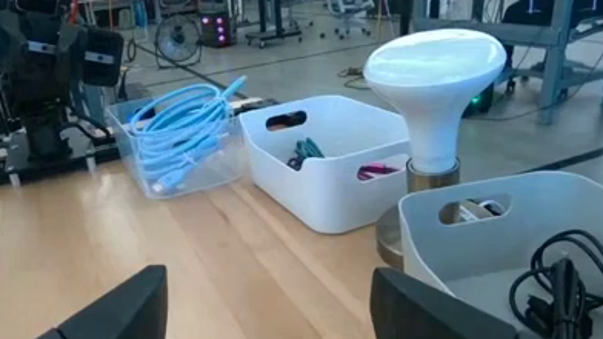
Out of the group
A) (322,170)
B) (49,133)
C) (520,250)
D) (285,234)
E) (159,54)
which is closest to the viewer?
(520,250)

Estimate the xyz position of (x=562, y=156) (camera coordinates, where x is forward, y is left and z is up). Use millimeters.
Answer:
(2835, -1339, 60)

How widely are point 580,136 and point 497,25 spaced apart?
0.885m

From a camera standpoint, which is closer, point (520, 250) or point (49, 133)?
point (520, 250)

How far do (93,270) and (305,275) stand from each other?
0.646ft

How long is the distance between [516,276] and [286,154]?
29.9 cm

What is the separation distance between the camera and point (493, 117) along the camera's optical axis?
348.8cm

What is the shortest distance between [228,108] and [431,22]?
141.91 inches

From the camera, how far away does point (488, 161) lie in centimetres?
282.4

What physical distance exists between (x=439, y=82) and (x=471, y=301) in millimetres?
160

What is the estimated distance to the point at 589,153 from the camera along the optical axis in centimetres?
285.0

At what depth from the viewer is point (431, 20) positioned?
156.13 inches

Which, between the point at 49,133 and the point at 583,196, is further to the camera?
the point at 49,133

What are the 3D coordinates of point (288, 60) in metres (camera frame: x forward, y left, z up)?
(5.218, 0.158, 1.099)

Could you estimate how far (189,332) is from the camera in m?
0.356

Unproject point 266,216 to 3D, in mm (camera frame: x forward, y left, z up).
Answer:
(524, 38, -50)

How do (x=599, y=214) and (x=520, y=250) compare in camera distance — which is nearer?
(x=599, y=214)

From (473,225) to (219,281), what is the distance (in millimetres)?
204

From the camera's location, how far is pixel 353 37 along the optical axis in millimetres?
5816

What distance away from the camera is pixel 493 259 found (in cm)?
40.6

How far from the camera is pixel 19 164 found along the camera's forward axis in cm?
65.0

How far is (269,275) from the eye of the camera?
1.387 ft

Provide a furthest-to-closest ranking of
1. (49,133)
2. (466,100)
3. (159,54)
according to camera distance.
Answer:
(159,54)
(49,133)
(466,100)
